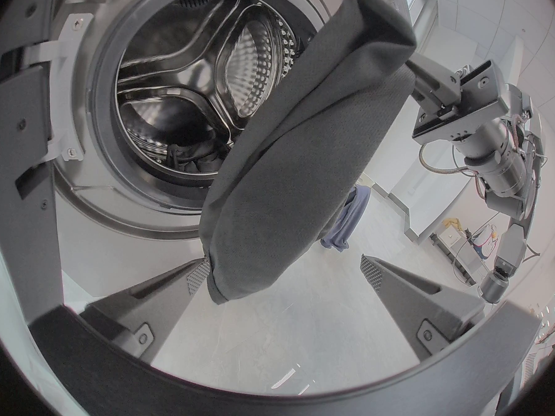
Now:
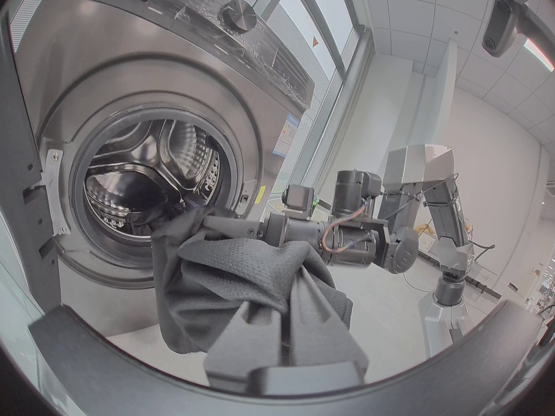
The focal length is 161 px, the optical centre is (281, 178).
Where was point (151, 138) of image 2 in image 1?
[206, 61]
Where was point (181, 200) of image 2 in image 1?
[230, 141]
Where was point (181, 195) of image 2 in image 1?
[230, 135]
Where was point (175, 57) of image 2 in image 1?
out of view
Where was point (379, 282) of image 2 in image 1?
[404, 264]
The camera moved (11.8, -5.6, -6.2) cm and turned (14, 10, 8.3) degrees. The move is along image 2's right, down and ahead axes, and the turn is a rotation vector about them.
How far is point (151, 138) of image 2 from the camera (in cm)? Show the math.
Same point in image 1: (206, 61)
Lens distortion: too large to triangulate
Depth by eye ≈ 38.9 cm
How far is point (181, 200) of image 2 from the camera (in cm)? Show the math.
Same point in image 1: (230, 141)
Lens distortion: too large to triangulate
Depth by eye ≈ 56.4 cm
